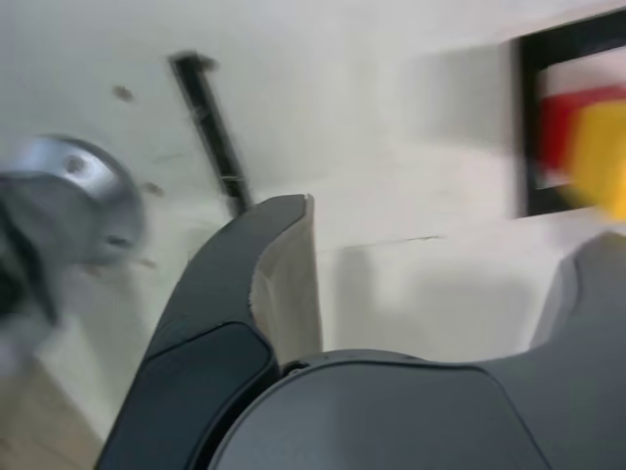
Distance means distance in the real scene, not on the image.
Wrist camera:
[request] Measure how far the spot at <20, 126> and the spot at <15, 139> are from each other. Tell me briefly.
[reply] ~1.3 cm
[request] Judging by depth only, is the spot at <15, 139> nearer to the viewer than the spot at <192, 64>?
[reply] no
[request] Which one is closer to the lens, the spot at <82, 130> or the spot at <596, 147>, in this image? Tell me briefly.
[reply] That would be the spot at <596, 147>.
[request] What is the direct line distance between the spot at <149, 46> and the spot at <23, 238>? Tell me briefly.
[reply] That's roughly 13.6 cm.
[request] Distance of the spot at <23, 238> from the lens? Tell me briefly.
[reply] 21.9 cm or so.
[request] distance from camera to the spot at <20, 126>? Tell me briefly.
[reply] 27.7 cm, roughly.
